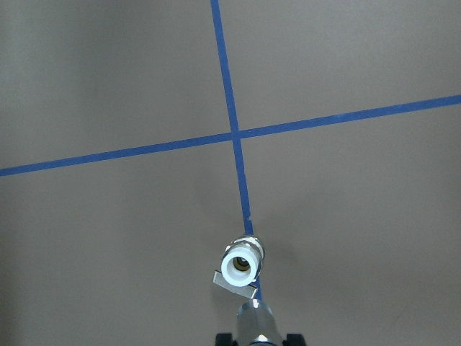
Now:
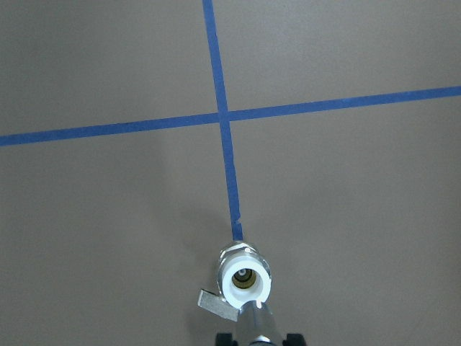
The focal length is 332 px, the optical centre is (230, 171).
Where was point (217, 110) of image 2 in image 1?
[230, 130]
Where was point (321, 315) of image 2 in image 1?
[318, 296]
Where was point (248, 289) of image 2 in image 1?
[246, 272]
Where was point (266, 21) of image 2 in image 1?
[270, 52]
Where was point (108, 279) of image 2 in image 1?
[152, 261]
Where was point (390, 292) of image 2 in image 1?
[380, 280]
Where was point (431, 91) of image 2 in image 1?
[422, 103]
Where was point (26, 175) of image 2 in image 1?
[94, 184]
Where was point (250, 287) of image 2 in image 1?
[247, 270]
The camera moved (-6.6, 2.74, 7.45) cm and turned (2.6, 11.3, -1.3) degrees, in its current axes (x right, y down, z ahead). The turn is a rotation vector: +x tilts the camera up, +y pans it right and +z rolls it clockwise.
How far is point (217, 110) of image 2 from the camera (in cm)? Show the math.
Match in image 1: (230, 130)
Lens distortion: small
Corrected for the turn = (230, 130) rotated by (-2.6, -11.3, 1.3) degrees = (165, 144)
Parallax in x = 165 - 217 = -52 px
Pixels from centre = 165 - 230 = -65 px
Depth = (focal length * move right - pixels from centre * move ahead) / parallax = (332 * (-6.6) - (-65) * 7.45) / (-52) = (-2191.2 - (-484.25)) / (-52) = -1706.95 / (-52) = 32.8 cm
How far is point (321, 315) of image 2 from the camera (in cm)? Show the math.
Match in image 1: (318, 296)
Lens distortion: small
Corrected for the turn = (318, 296) rotated by (-2.6, -11.3, 1.3) degrees = (249, 311)
Parallax in x = 249 - 321 = -72 px
Pixels from centre = 249 - 230 = 19 px
Depth = (focal length * move right - pixels from centre * move ahead) / parallax = (332 * (-6.6) - 19 * 7.45) / (-72) = (-2191.2 - 141.55) / (-72) = -2332.75 / (-72) = 32.4 cm
